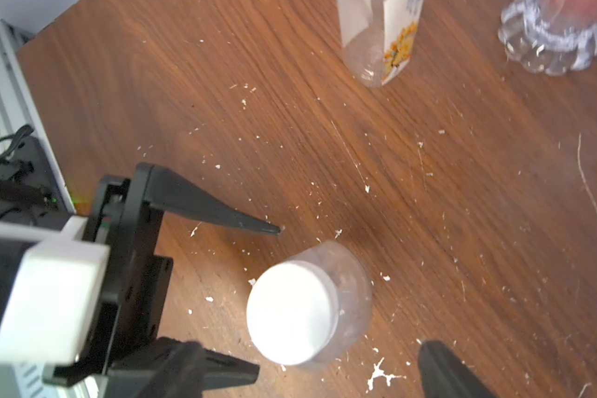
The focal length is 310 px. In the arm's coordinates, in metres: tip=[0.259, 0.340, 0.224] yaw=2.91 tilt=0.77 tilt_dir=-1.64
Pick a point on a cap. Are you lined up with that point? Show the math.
Cap: pixel (293, 311)
Spot straight below the gripper: (314, 335)
Offset right in the picture: about -0.009 m
Offset up in the picture: about 0.009 m
Picture right, in the arm's axes = (cos(yaw), sin(yaw)) = (cos(2.91), sin(2.91)) = (-0.973, 0.230)
Picture up, in the arm's axes = (-sin(yaw), cos(yaw)) = (-0.230, -0.973)
Move = offset right * picture right + offset up * picture up = -0.009 * (-0.973, 0.230) + 0.009 * (-0.230, -0.973) = (0.007, -0.011) m
New position = tip + move = (0.259, 0.340) + (0.007, -0.011) = (0.266, 0.329) m
Length of the move = sqrt(0.007^2 + (-0.011)^2) = 0.013 m
Lined up (within 0.02 m)? 0.013 < 0.02, so yes
